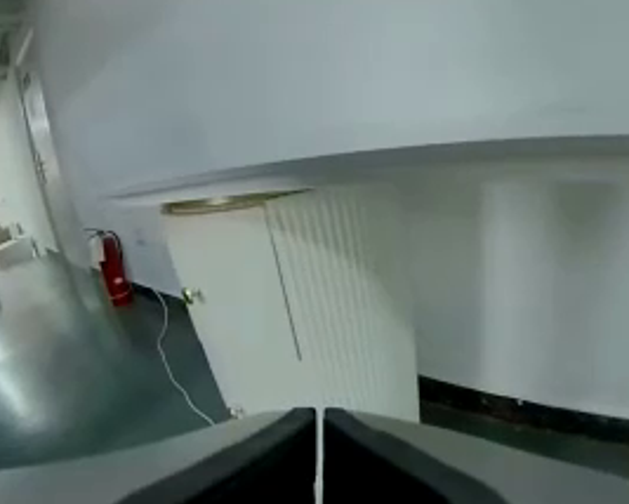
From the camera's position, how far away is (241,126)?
41.10 inches

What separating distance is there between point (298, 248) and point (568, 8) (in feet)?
2.042

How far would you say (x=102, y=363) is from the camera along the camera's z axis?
147.9 centimetres

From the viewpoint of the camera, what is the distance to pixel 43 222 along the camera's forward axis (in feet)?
11.395

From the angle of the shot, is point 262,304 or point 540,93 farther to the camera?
point 540,93

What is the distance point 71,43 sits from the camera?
65.90 inches

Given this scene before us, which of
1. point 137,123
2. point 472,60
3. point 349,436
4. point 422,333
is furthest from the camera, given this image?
point 137,123

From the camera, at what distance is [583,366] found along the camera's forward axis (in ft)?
2.142

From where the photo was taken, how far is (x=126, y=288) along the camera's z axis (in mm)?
2008

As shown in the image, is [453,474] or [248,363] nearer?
[453,474]

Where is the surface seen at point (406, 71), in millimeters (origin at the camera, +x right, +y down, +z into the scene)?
(195, -382, 687)

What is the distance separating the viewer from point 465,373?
0.853 meters

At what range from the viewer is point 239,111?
1030 millimetres

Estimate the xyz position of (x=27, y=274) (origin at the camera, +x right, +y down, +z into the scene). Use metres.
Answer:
(-3.108, 0.276, 3.260)

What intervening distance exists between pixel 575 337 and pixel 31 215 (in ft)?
17.117

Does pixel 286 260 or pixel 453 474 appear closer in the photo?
pixel 453 474

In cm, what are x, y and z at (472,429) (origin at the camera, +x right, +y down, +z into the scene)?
(40.5, 46.5, 82.9)

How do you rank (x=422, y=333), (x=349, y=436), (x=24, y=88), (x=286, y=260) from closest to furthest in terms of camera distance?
1. (x=349, y=436)
2. (x=286, y=260)
3. (x=422, y=333)
4. (x=24, y=88)

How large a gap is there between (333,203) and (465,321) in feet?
1.822

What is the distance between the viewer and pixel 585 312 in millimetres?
620

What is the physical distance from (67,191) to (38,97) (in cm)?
87.3

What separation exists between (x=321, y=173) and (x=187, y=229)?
0.870ft

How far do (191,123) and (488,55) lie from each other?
3.248 feet
